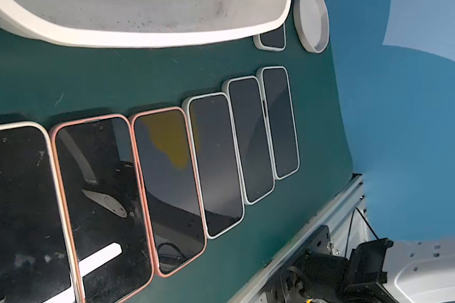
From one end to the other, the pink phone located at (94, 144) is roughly 149 mm.
